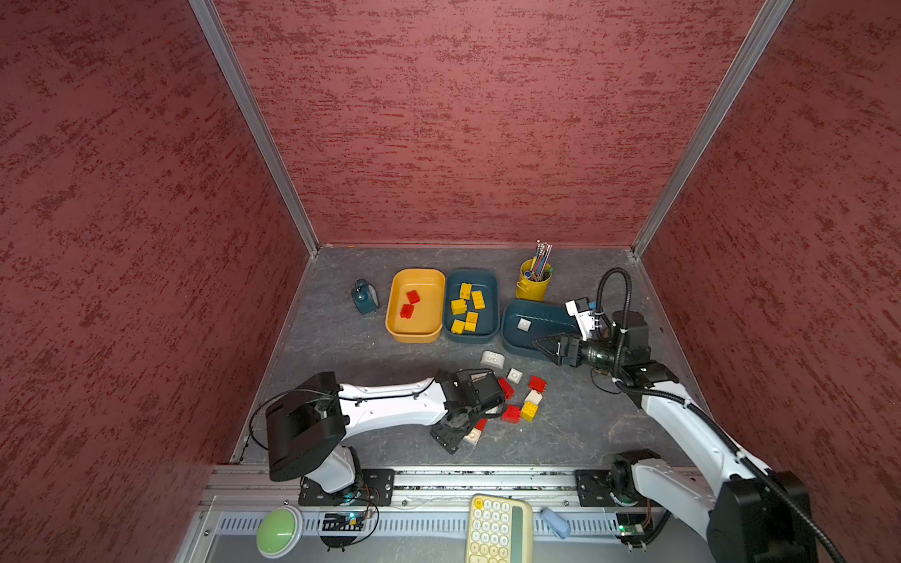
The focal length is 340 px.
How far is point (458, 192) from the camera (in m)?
1.098
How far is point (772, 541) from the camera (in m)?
0.397
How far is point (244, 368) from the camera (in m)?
0.886
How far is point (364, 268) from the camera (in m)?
1.187
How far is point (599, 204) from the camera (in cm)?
114.3
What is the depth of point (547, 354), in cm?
73.3
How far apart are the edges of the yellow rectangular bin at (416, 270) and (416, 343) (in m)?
0.237
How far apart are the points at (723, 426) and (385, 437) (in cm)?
87.0
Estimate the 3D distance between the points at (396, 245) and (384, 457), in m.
0.729
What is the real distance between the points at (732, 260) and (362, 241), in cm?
114.1
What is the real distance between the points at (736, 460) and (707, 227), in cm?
70.6
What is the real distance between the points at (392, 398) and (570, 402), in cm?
56.3
